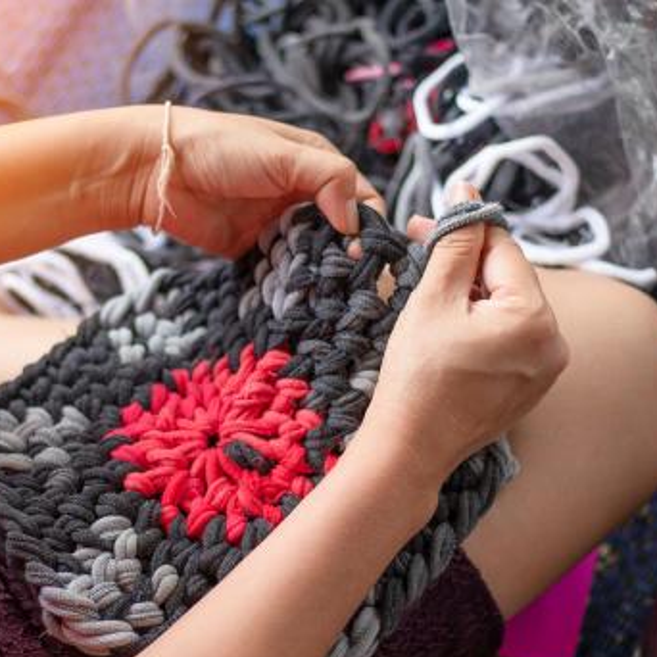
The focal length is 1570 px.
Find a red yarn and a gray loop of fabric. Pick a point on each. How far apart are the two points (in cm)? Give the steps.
Red yarn: at (206, 435), depth ≈ 90.4 cm
Gray loop of fabric: at (465, 219), depth ≈ 83.6 cm
Difference in the image plane ≈ 18.4 cm
Depth difference = 90.4 - 83.6 = 6.8 cm
Total distance = √(difference in the image plane² + depth difference²) = √(18.4² + 6.8²) = 19.6 cm
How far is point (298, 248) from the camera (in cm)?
90.4
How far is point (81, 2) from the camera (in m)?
1.29
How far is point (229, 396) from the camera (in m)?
0.91
